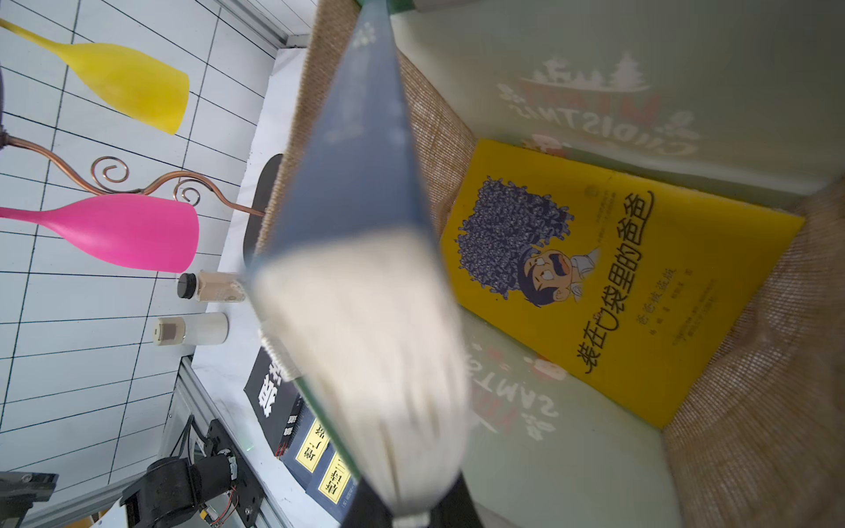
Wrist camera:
Input: distance left right from fingers to the yellow book near (617,283)? I need it in cm. Use a full sentence.
Output: The side-to-side move that centers the gripper on the yellow book near (617,283) is 15.2 centimetres right.
Input: Determine if the end effector, advanced 6 centimetres along its pointing direction, would still be short of the yellow book near (617,283). Write 1 for yes and 0 for no.
Output: 1
